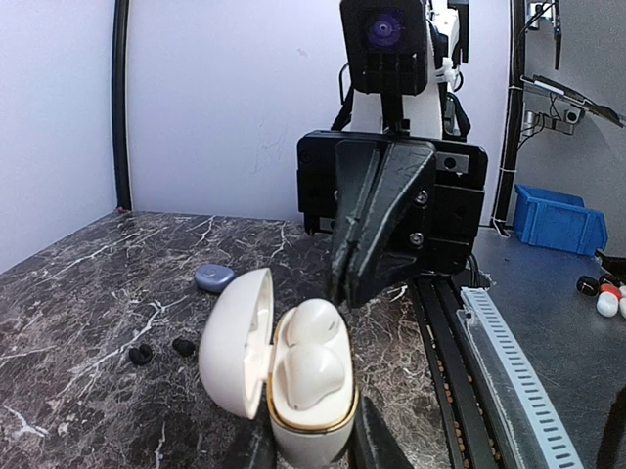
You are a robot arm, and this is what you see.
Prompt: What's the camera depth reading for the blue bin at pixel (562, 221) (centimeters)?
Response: 60.6

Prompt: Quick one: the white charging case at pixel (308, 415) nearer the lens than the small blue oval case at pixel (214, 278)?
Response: Yes

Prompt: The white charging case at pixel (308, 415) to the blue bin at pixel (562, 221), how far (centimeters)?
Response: 79.6

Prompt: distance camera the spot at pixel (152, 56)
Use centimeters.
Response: 73.5

